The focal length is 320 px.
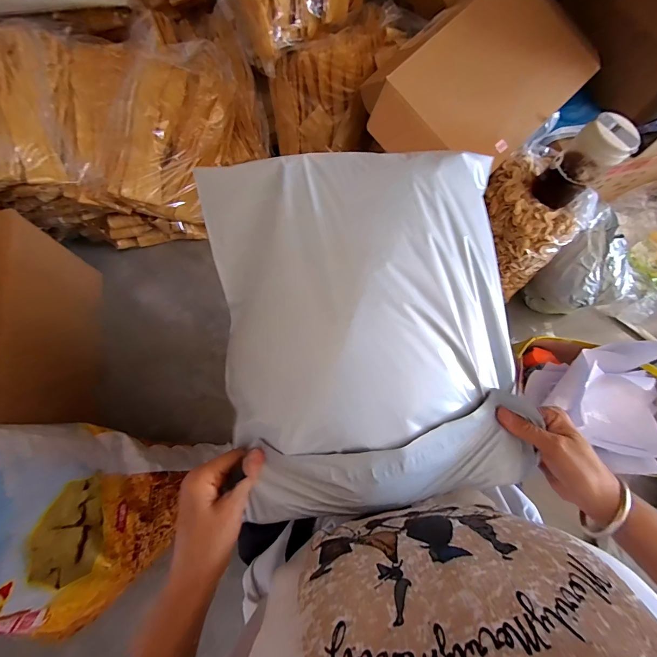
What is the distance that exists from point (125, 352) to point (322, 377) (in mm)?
632

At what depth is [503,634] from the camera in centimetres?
16.9

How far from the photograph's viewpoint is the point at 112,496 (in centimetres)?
52.2

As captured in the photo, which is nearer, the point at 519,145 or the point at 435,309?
the point at 435,309

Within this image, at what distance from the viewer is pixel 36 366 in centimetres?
57.0

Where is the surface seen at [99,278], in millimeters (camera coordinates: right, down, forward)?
(-524, -117, 762)

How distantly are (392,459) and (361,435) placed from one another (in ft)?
0.120

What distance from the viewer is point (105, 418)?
2.229 feet

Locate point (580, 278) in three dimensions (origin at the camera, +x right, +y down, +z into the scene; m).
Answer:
(0.511, -0.101, 0.637)

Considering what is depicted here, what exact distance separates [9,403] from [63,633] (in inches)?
14.36

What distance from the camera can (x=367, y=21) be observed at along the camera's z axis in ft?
2.210

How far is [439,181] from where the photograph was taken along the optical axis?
33.8 centimetres

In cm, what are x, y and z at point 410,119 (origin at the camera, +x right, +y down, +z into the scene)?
(14.6, -37.1, 56.4)

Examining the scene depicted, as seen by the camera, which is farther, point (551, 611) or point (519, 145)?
point (519, 145)

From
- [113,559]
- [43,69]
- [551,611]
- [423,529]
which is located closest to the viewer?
[551,611]

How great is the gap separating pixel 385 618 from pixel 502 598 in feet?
0.220

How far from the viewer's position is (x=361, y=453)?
292mm

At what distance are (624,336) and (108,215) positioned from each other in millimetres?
1277

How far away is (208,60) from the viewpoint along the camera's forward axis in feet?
2.414

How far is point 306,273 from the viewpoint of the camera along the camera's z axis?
0.320 m

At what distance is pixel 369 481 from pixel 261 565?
0.640 feet

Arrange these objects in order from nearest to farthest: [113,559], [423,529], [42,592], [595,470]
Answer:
[423,529], [595,470], [42,592], [113,559]

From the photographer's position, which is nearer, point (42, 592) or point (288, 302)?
point (288, 302)
